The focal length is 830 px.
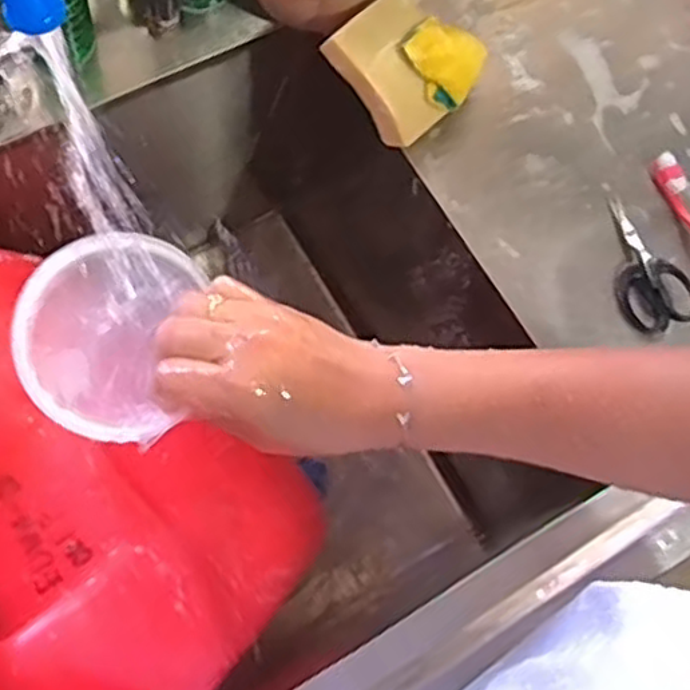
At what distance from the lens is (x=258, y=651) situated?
894 mm

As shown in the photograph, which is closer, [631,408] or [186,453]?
[631,408]

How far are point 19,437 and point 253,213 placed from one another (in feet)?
1.940

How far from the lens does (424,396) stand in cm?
43.5

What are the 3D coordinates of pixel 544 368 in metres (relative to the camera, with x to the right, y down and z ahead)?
(0.100, 0.010, 0.435)

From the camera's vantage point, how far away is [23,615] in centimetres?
44.8

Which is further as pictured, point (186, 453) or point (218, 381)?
point (186, 453)

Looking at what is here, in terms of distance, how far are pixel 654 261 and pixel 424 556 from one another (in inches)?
16.79

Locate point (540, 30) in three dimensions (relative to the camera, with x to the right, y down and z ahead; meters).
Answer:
(0.165, -0.266, 0.696)

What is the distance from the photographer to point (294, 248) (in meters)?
0.994

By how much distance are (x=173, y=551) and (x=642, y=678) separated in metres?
0.242

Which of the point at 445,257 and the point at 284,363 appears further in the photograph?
the point at 445,257

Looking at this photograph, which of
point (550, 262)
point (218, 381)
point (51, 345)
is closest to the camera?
point (218, 381)

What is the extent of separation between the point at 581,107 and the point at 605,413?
1.114ft

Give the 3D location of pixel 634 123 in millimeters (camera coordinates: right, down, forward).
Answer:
(233, -180, 681)

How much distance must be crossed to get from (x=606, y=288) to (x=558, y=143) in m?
0.120

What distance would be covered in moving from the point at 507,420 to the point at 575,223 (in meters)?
0.269

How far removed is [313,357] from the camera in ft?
1.394

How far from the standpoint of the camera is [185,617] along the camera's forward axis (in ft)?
1.465

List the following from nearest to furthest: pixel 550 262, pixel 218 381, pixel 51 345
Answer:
pixel 218 381 → pixel 51 345 → pixel 550 262

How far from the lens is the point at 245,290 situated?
0.441 metres

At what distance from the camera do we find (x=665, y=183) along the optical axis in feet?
2.164

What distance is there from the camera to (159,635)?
43.8cm
